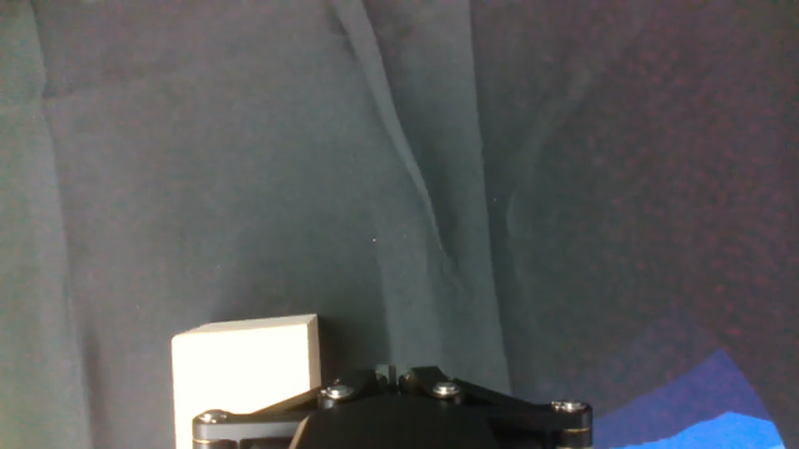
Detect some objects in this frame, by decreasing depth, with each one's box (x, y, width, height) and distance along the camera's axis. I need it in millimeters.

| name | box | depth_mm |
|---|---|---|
| blue object | [594, 350, 189, 99] | 324 |
| white box | [171, 314, 150, 135] | 252 |

